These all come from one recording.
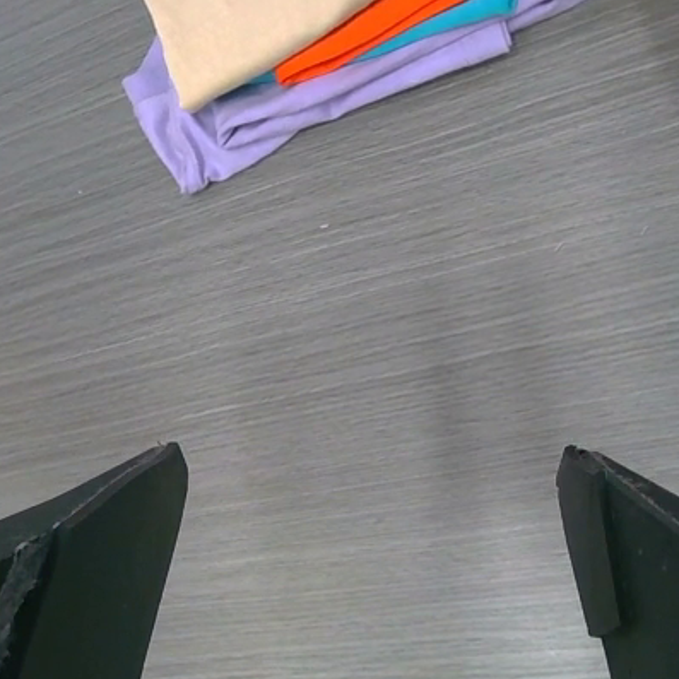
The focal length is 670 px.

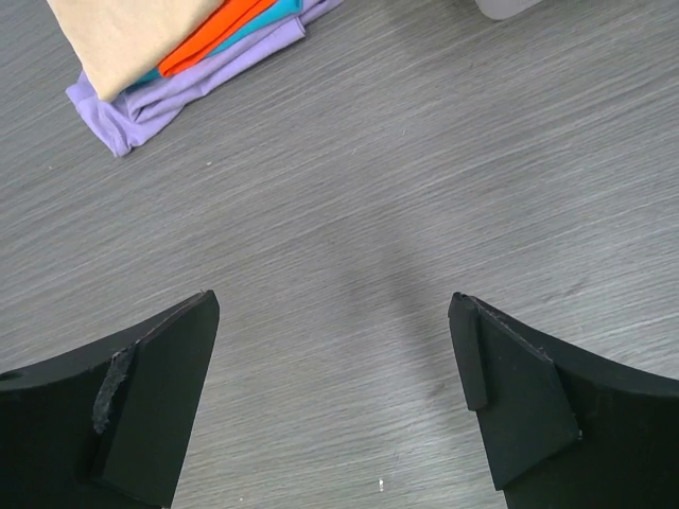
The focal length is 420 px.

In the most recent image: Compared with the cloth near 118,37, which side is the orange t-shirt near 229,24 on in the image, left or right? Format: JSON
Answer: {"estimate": "right"}
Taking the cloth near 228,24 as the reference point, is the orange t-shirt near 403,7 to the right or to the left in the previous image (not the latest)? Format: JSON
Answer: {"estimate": "right"}
